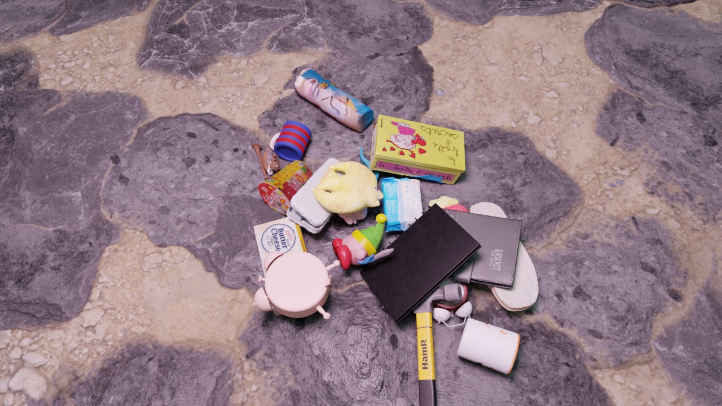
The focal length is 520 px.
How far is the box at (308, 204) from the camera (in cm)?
122.4
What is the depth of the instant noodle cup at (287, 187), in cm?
124.4
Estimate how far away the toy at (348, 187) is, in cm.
119.1
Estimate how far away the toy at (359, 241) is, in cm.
114.5
